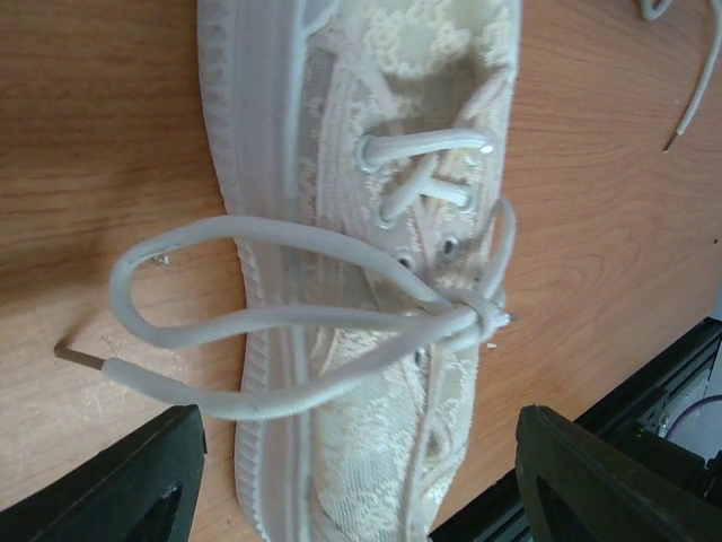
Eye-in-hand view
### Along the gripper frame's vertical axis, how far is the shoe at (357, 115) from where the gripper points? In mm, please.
Move 61 mm up.

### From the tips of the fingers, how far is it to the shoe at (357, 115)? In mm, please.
I'd put it at 71 mm.

